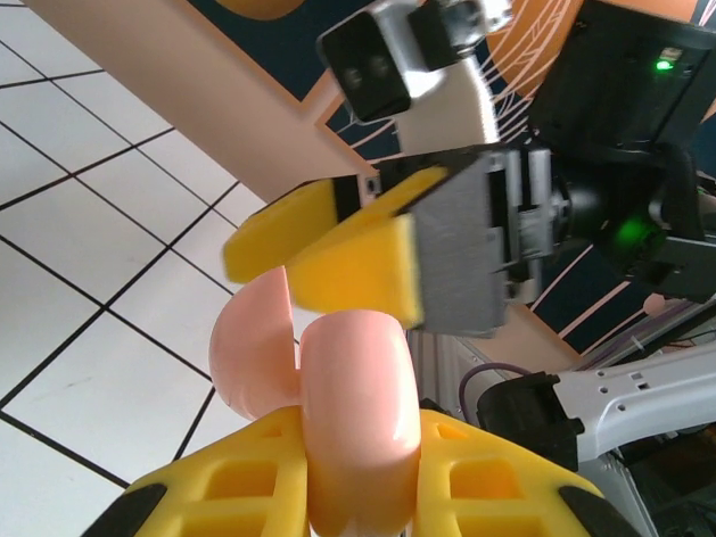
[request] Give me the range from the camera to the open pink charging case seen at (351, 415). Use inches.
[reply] Estimated at 2.7 in.
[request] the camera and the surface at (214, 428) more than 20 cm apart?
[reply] Yep.
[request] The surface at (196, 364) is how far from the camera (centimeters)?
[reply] It's roughly 34.8 cm from the lens.
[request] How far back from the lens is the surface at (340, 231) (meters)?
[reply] Approximately 0.135 m.
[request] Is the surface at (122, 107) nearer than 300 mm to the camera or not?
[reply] Nope.
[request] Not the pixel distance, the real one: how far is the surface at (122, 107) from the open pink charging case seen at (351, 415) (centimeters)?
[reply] Best guess: 55.3 cm.
